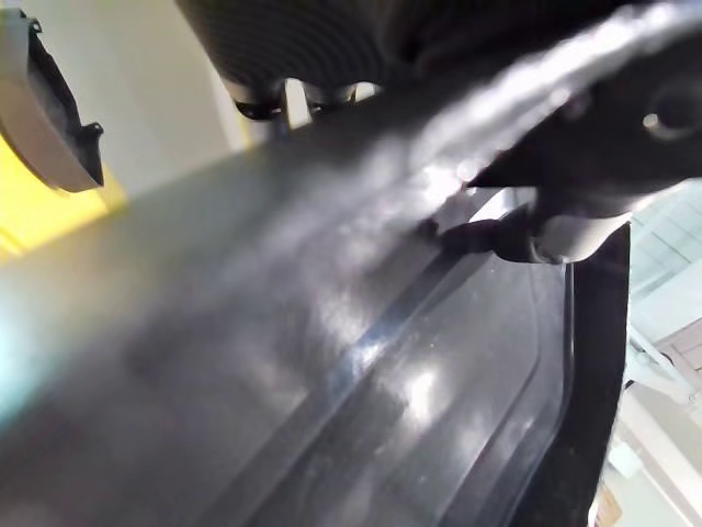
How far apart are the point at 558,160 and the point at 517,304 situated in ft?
0.275

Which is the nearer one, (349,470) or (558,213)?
(558,213)

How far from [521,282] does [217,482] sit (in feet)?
0.377

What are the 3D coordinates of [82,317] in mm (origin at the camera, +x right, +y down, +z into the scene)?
(-53, 6, 66)

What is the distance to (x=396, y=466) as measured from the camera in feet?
0.317

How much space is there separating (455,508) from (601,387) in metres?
0.087

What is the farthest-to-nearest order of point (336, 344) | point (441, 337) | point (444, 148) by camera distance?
point (441, 337), point (336, 344), point (444, 148)

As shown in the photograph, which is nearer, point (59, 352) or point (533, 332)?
point (59, 352)

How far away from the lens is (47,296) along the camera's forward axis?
0.218ft

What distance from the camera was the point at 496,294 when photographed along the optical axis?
0.119 metres

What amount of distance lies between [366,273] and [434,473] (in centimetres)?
7.1

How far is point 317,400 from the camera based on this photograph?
0.077 m

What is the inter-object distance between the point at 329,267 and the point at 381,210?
0.66 inches

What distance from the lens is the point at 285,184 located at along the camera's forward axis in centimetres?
5.5

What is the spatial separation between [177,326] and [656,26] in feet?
0.241

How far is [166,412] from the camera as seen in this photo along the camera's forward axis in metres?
0.056

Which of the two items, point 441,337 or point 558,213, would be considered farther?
point 441,337

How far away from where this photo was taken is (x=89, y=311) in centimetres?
6.6

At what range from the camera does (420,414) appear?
0.102 meters

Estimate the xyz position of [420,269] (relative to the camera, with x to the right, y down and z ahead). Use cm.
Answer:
(1.7, -0.4, 9.2)

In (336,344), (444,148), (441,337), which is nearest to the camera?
(444,148)

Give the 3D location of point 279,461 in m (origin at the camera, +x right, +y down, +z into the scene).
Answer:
(-0.017, 0.037, 0.072)

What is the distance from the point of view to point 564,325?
0.151 metres
